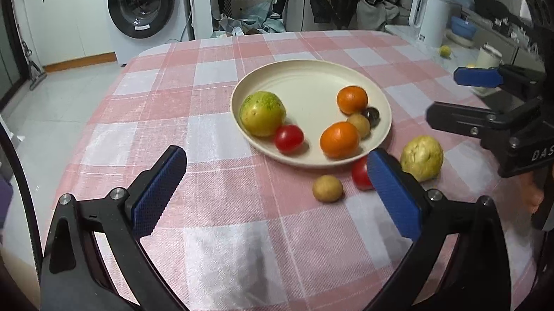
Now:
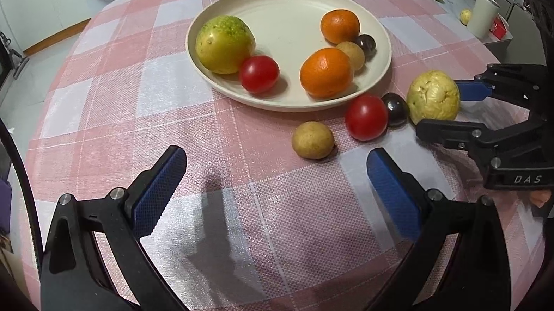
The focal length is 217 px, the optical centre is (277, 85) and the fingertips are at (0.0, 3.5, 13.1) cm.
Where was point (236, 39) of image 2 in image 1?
[274, 112]
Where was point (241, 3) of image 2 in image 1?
[272, 74]
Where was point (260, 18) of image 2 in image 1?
[288, 89]
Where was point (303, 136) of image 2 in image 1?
[321, 186]
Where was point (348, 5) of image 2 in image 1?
[359, 80]
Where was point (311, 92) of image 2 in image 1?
[327, 154]
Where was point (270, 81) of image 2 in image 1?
[297, 145]
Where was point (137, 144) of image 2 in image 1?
[187, 184]
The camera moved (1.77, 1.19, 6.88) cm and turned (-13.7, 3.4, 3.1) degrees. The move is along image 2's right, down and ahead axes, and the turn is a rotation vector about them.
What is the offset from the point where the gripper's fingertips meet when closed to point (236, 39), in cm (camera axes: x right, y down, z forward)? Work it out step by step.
In image 1: (274, 112)
Lens distortion: small
Corrected for the turn = (274, 112) rotated by (13.7, -3.4, -3.1) degrees = (261, 60)
Parallax in x = 261 − 236 = 25 px
Pixels from centre = 261 − 277 = -16 px
Depth = (focal length × move right − pixels from centre × move ahead) / parallax = (217 × 1.77 − (-16) × 6.88) / 25 = (384.09 − (-110.08)) / 25 = 494.17 / 25 = 19.8 cm
Right of the camera = (x − centre x) × depth / focal length = (236 − 277) × 19.8 / 217 = -3.7 cm
Down from the camera = (y − centre y) × depth / focal length = (39 − 85) × 19.8 / 217 = -4.2 cm
From the fingertips = (right, down, depth) − fingertips = (-3.7, -4.2, 19.8) − (0.0, 3.5, 13.1) = (-3.7, -7.7, 6.7) cm
Would closing now pinch that exact spot? no
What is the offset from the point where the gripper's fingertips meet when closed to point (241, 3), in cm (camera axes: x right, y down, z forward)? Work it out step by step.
In image 1: (272, 74)
Lens distortion: too large to triangulate
Estimated depth ≈ 30.7 cm
Right of the camera ≈ -5.4 cm
Down from the camera ≈ -12.4 cm
From the fingertips = (right, down, depth) − fingertips = (-5.4, -12.4, 30.7) − (0.0, 3.5, 13.1) = (-5.4, -15.9, 17.6) cm
Would closing now pinch that exact spot? no
